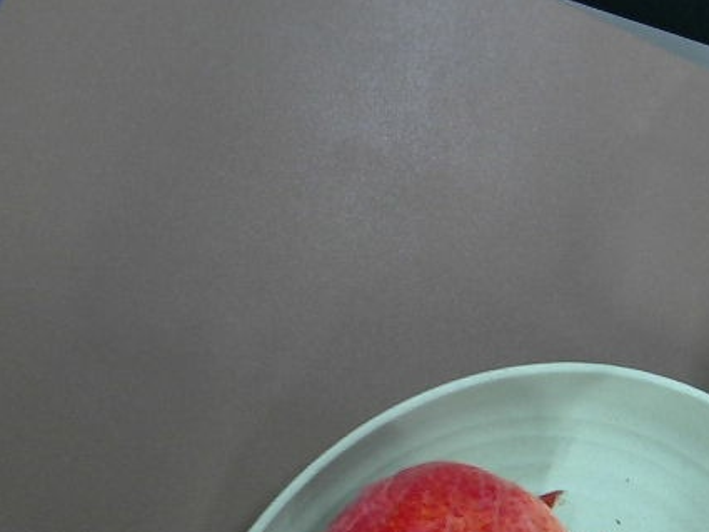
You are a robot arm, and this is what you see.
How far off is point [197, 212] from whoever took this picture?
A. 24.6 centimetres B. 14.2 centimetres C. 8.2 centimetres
A

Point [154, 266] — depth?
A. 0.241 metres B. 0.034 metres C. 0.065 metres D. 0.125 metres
A

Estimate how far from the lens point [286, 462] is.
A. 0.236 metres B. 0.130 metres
A

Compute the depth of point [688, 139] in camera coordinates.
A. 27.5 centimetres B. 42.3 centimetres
A

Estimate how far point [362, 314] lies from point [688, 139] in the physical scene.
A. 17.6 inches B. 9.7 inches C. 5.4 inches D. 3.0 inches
C

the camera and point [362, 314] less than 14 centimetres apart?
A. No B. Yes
A

